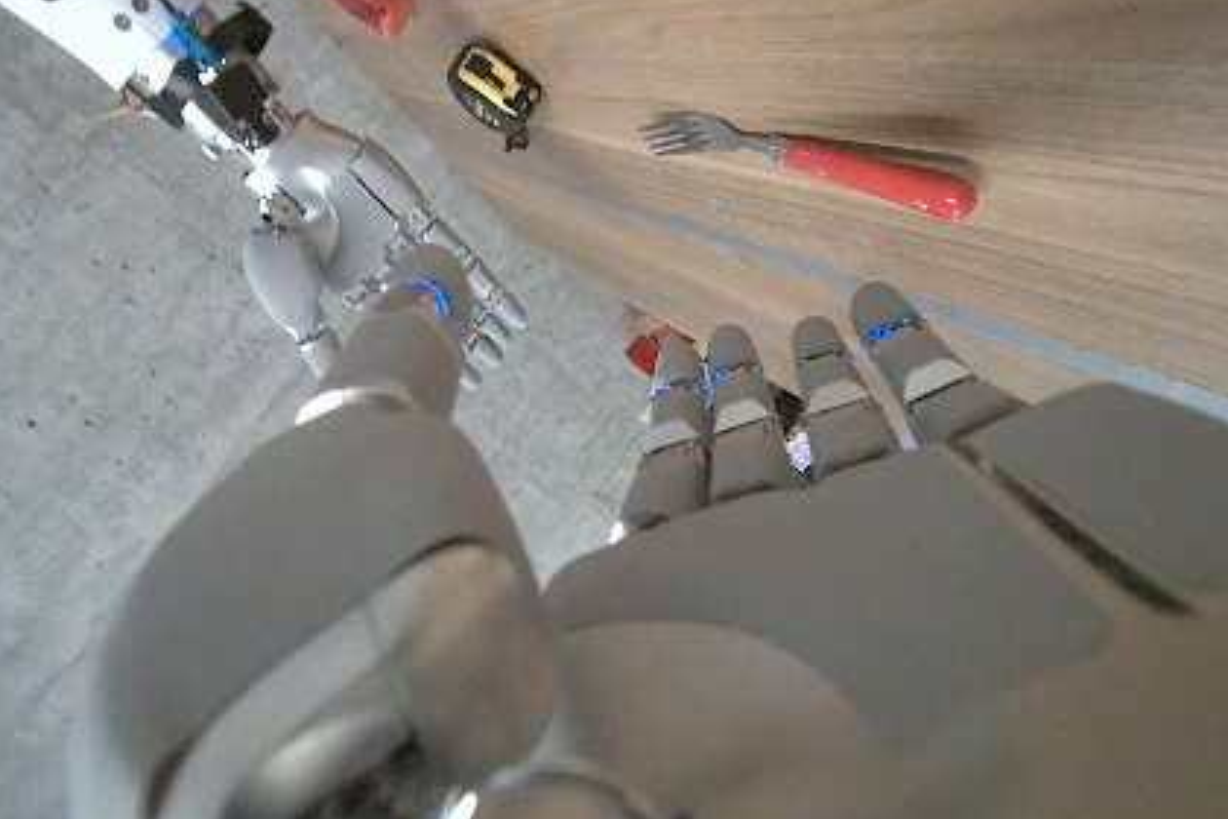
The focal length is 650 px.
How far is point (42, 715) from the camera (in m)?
0.917
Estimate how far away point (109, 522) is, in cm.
87.7
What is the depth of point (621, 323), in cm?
124.3
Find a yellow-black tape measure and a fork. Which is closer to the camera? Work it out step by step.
Yellow-black tape measure: at (492, 80), depth ~ 45.9 cm
Fork: at (828, 159), depth ~ 27.6 cm
Compare the depths: 27.6 < 45.9
Answer: fork
